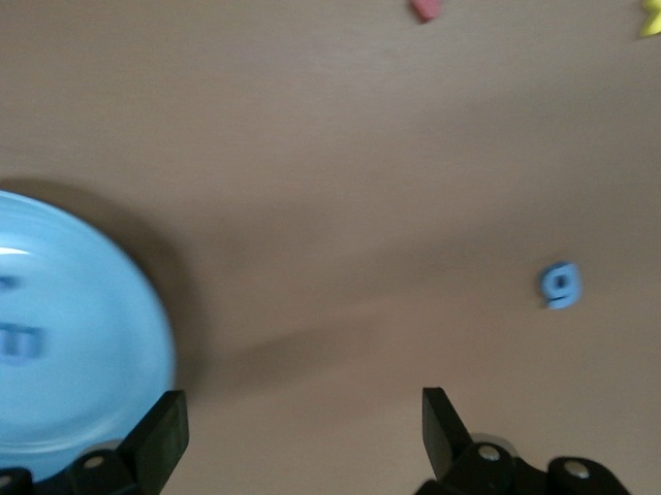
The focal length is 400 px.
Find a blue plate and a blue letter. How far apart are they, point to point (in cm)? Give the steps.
Blue plate: at (93, 341), depth ≈ 25.6 cm
Blue letter: at (562, 287), depth ≈ 29.5 cm
Offset across the image ≈ 32.7 cm
Depth offset = 29.5 - 25.6 = 3.9 cm
Total distance = √(offset across the image² + depth offset²) = √(32.7² + 3.9²) = 32.9 cm
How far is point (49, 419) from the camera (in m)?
0.264
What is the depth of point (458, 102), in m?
0.255
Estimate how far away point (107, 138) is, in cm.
23.5
